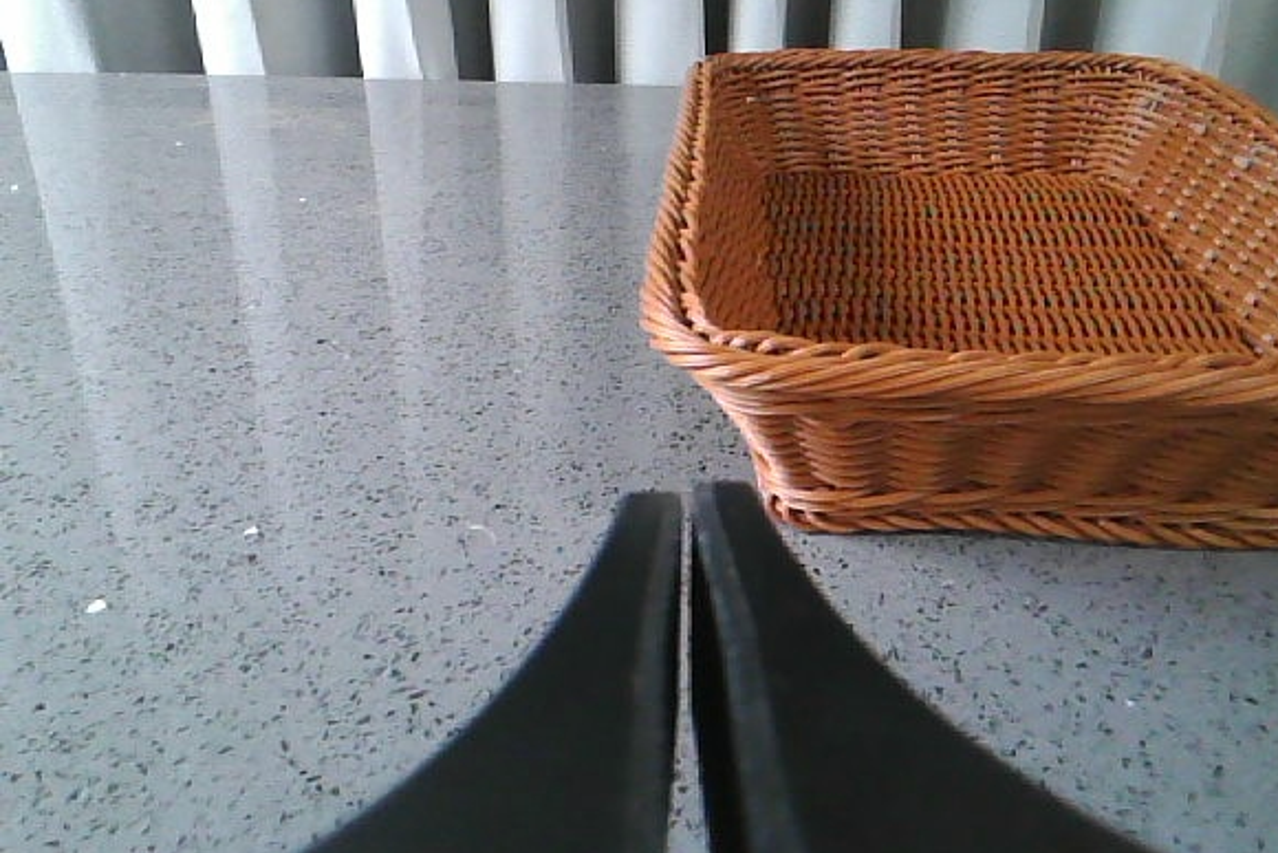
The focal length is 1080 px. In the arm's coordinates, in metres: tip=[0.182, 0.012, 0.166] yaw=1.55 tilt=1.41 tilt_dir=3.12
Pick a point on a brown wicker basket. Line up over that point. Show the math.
Brown wicker basket: at (970, 402)
Where the gripper would land: below the picture
Error right in the picture ≈ 0.067 m
Error up in the picture ≈ 0.123 m
Picture right, in the arm's axes = (cos(yaw), sin(yaw)) = (cos(1.55), sin(1.55)) = (0.021, 1.000)
Picture up, in the arm's axes = (-sin(yaw), cos(yaw)) = (-1.000, 0.021)
Move = error right × picture right + error up × picture up = 0.067 × (0.021, 1.000) + 0.123 × (-1.000, 0.021) = (-0.122, 0.070) m
Target = tip + move = (0.182, 0.012) + (-0.122, 0.070) = (0.060, 0.082) m
Distance to move = √((-0.122)² + 0.070²) = 0.141 m
Lined up to begin with (within 0.02 m)? 0.141 ≥ 0.02, so no
